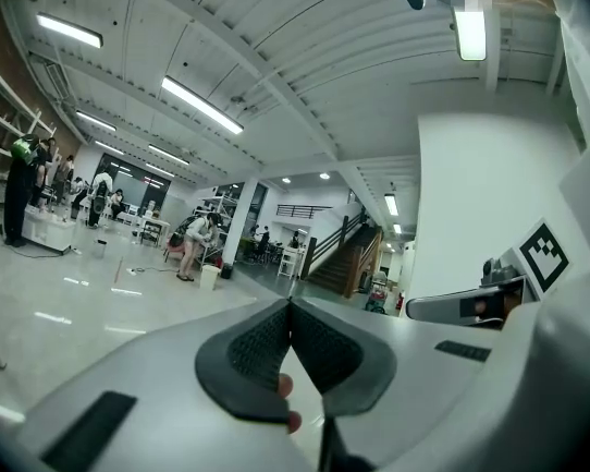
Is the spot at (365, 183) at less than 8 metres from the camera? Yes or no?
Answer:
Yes
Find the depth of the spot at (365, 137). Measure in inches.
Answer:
81 inches
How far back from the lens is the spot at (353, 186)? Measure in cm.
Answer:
330 centimetres
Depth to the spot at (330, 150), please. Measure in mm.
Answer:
2311 millimetres
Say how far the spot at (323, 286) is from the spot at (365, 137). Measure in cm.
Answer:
374 centimetres
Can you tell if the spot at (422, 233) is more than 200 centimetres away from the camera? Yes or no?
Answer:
No
